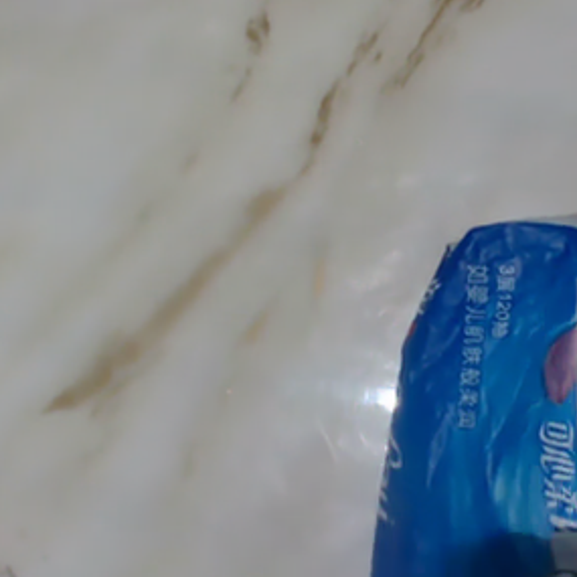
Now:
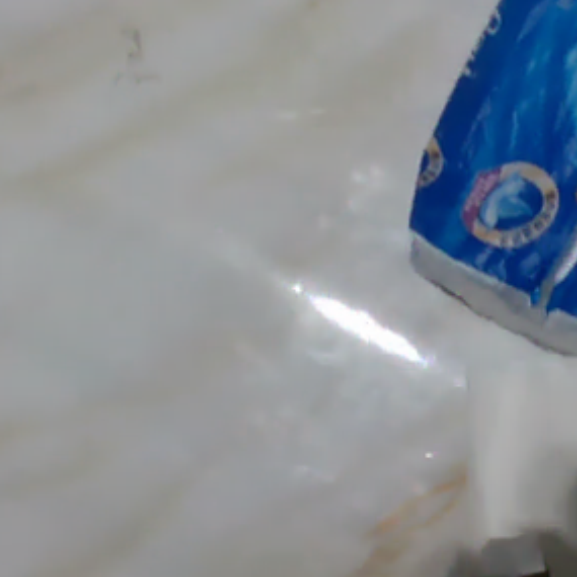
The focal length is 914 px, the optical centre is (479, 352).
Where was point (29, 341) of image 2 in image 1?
out of view
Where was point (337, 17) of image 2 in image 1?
[221, 470]
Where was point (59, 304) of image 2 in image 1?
out of view
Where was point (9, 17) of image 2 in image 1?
out of view
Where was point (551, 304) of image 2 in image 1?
out of view
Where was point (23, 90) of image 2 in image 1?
out of view
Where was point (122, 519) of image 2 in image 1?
out of view
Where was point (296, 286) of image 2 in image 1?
out of view
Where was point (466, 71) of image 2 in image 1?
[383, 515]
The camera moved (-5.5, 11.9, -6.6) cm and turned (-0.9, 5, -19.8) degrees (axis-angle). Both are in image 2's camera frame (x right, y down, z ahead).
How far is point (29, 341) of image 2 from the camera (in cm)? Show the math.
In image 1: out of view, so can't triangulate
Depth: about 32.1 cm
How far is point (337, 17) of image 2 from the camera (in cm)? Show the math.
In image 1: (221, 470)
Lens distortion: small
Without the rotation = (221, 470) rotated by (0.9, -5, 19.8) degrees = (111, 348)
Parallax in y = 348 - 17 = 331 px
Pixels from centre = 348 - 352 = -4 px
Depth = (focal length * move down - pixels from centre * move ahead) / parallax = (914 * 11.9 - (-4) * (-6.6)) / 331 = (10876.6 - 26.4) / 331 = 10850.2 / 331 = 32.8 cm
